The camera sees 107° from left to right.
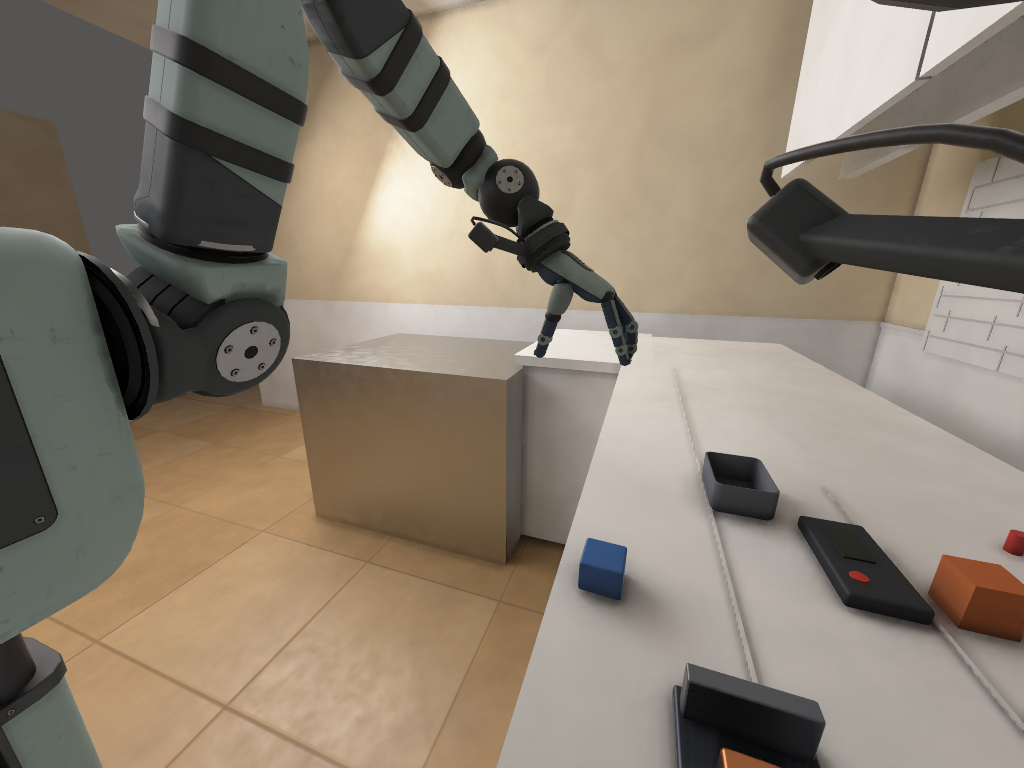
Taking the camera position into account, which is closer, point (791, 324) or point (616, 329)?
point (616, 329)

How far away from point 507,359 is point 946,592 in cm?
149.2

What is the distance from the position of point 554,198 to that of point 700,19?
1.040 m

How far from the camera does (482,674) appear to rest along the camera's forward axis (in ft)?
3.975

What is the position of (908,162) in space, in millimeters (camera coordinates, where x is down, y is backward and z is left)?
(-1025, -1768, -1835)

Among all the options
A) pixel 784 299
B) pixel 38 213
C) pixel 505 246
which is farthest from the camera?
pixel 38 213

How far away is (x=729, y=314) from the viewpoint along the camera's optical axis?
216.5 centimetres

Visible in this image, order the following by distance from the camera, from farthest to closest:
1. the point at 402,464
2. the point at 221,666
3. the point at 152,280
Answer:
the point at 402,464, the point at 221,666, the point at 152,280

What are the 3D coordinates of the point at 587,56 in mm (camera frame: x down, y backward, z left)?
(-1772, -2067, -408)

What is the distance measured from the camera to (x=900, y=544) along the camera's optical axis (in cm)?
48.0

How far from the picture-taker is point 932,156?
67.86 inches

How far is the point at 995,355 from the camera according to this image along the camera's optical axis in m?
1.297

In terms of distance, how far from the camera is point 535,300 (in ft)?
8.233

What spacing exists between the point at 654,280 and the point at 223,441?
322.2cm

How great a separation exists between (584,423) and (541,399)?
204 mm

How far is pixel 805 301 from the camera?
2034mm

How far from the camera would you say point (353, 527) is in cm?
190.3

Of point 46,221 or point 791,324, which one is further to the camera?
point 46,221

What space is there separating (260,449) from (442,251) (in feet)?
6.267

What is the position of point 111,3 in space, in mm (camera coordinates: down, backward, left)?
(-2197, -2205, 2312)

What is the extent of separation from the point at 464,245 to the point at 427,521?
1.766 meters

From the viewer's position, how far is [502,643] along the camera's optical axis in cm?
131.4

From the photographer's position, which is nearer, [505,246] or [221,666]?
[505,246]
